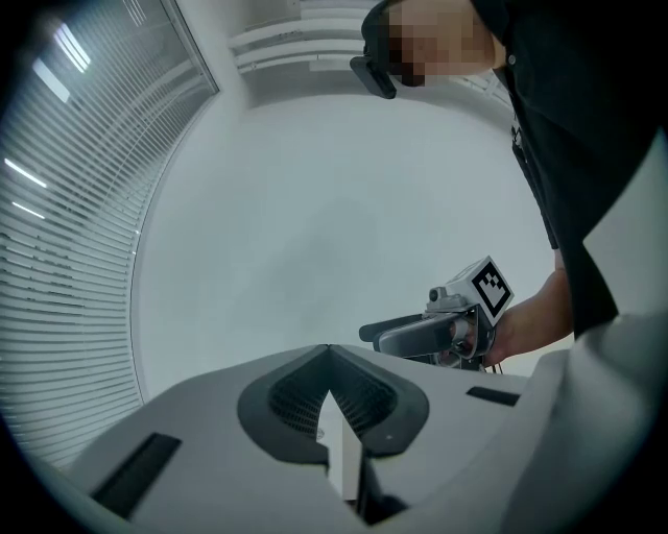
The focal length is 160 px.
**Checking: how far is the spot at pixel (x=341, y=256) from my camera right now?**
Approx. 618 millimeters.

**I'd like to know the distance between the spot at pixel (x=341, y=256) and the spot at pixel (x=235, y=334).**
Approx. 562 millimeters.

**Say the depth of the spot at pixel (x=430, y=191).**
Approx. 644 millimeters.

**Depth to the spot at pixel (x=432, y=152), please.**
Approx. 676 millimeters.

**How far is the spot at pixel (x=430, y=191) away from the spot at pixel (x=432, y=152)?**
Approx. 289 millimeters.

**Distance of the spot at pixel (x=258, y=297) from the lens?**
Approx. 607 millimeters.

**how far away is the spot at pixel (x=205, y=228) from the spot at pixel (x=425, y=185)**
Approx. 1120 millimeters.

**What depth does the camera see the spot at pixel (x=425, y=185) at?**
Approx. 648 millimeters.

